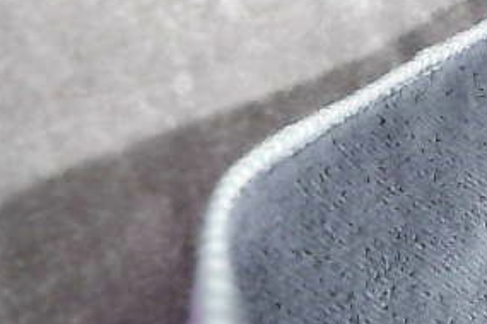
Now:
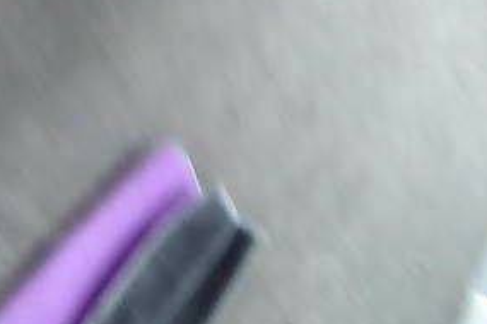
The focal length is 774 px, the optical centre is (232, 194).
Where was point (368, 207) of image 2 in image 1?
out of view
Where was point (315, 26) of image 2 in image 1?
out of view
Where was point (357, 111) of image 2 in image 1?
out of view
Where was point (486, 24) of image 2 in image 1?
out of view
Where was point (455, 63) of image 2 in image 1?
out of view
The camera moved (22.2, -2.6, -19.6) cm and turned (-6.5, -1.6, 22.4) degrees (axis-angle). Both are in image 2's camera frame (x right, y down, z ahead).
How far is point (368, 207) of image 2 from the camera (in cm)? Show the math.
Same point in image 1: out of view, so can't triangulate
Depth ≈ 58.6 cm
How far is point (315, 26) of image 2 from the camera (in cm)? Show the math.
Same point in image 1: out of view, so can't triangulate
Depth ≈ 61.0 cm
